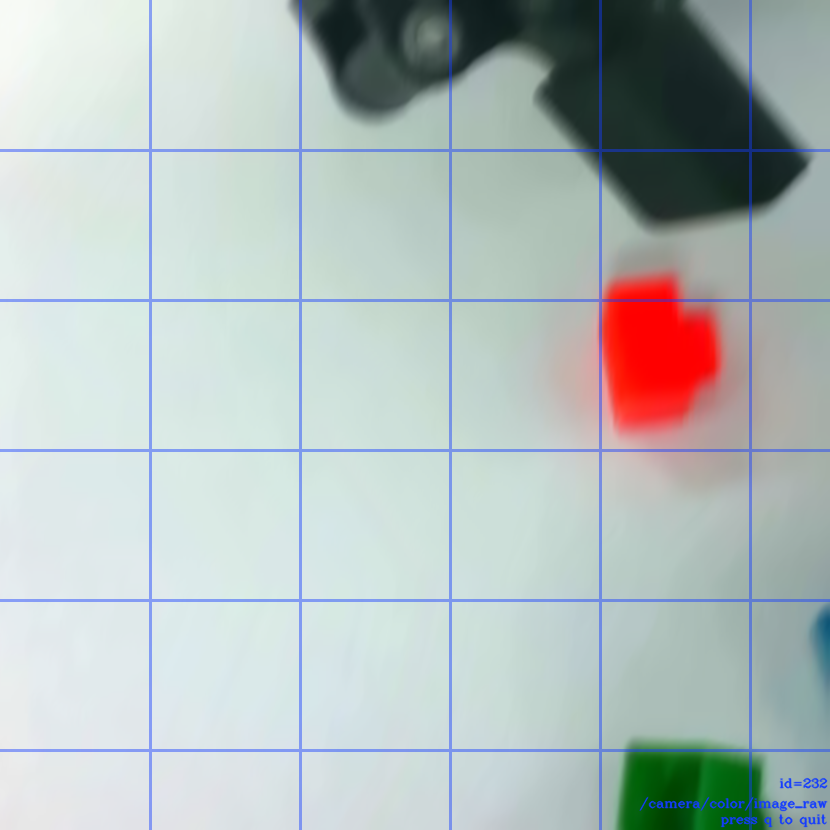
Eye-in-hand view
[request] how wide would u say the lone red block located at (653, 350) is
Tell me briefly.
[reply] Looks like 0.6 in.
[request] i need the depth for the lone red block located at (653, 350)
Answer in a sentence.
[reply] The camera is 8.1 in from the lone red block located at (653, 350).
